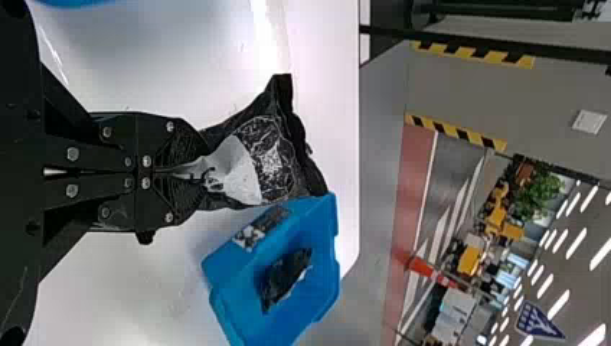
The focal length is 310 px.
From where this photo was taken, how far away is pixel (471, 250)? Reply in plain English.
Seen from the camera, pixel (471, 250) lies at a depth of 288.4 in.
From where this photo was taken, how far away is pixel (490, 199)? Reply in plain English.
Seen from the camera, pixel (490, 199) lies at a depth of 353.4 in.
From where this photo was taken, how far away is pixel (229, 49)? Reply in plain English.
Seen from the camera, pixel (229, 49) lies at a depth of 13.5 in.
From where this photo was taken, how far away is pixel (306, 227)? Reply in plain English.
Seen from the camera, pixel (306, 227) lies at a depth of 21.8 in.
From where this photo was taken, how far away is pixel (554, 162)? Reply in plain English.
Seen from the camera, pixel (554, 162) lies at a depth of 81.9 in.
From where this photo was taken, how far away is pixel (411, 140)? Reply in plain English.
Seen from the camera, pixel (411, 140) lies at a depth of 119.6 in.
